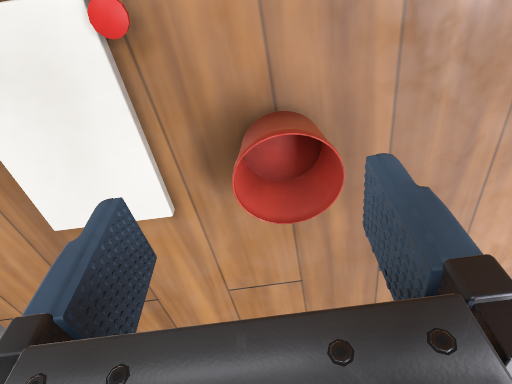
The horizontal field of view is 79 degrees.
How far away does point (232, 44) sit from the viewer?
0.761ft

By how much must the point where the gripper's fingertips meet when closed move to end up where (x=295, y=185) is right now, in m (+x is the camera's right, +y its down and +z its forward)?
(0.041, -0.015, 0.169)

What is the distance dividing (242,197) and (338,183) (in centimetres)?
8.0

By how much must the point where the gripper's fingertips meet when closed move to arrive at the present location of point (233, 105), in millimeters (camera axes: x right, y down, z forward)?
(-16, -81, 130)

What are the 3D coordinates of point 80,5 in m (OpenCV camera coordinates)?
(-0.115, -0.122, 0.204)

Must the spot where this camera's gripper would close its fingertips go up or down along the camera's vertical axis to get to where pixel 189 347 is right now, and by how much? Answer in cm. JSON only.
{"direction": "down", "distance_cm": 2.3}

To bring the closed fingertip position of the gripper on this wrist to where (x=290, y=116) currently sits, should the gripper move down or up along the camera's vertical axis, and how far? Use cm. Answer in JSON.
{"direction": "up", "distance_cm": 6.9}

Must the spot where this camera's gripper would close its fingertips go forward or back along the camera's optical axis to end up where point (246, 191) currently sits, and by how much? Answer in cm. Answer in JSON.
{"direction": "forward", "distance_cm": 14.3}

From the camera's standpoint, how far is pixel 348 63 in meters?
0.243

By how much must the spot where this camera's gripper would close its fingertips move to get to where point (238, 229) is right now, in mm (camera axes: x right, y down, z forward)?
(-17, 34, 220)

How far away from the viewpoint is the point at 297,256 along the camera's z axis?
38.3 centimetres

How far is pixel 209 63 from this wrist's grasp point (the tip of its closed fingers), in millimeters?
156

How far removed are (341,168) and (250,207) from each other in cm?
8.2

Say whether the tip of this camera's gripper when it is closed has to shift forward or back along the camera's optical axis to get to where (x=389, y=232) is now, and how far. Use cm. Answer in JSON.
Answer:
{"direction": "back", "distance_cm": 3.2}

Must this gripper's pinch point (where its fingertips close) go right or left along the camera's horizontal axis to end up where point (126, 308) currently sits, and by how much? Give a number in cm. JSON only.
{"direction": "left", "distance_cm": 4.5}

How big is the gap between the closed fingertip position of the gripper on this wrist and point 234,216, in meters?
0.210

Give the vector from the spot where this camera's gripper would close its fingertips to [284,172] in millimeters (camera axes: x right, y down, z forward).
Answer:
(31, -27, 171)

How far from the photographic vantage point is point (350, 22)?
0.225 m

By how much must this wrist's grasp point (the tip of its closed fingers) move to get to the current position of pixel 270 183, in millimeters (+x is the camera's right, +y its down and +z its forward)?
(17, -17, 173)

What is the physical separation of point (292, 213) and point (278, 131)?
8.6 cm
